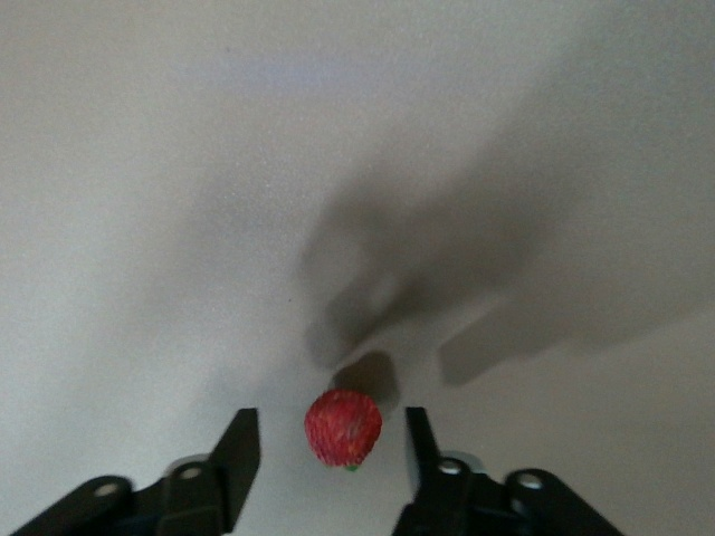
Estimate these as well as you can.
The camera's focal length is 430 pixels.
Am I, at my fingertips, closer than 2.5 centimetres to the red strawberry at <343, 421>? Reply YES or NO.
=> YES
